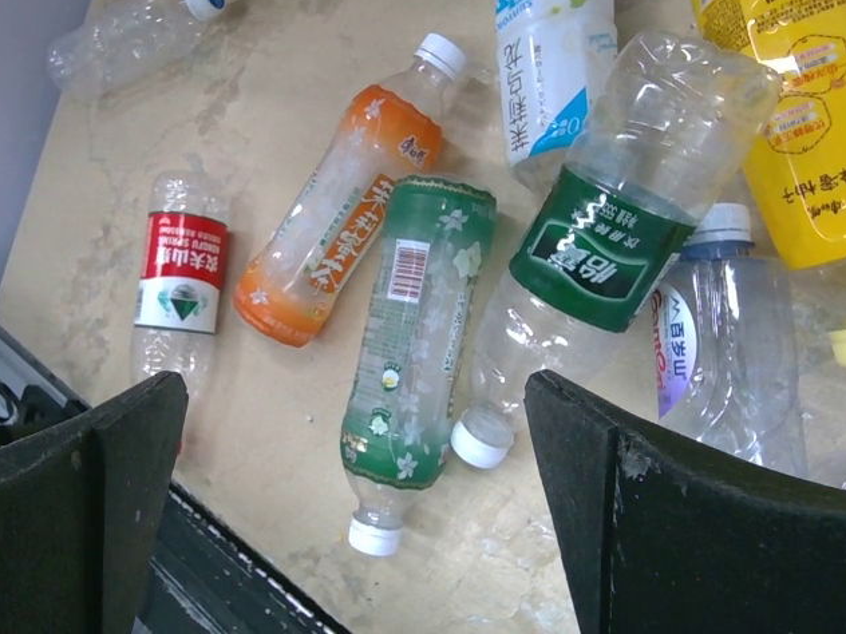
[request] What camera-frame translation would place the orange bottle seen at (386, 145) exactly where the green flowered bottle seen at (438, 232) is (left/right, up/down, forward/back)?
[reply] Right 27 mm, then down 57 mm, then back 31 mm.
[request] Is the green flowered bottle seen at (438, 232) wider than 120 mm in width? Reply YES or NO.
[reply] NO.
